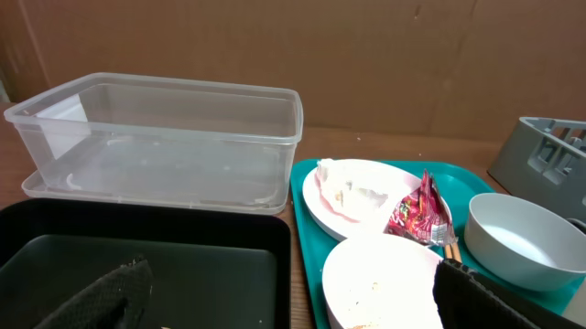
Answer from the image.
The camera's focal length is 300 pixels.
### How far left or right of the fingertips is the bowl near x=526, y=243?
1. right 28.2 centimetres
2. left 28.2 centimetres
1

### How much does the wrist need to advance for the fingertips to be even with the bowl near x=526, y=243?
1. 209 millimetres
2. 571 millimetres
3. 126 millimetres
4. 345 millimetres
1

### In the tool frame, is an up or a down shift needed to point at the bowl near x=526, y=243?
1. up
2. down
2

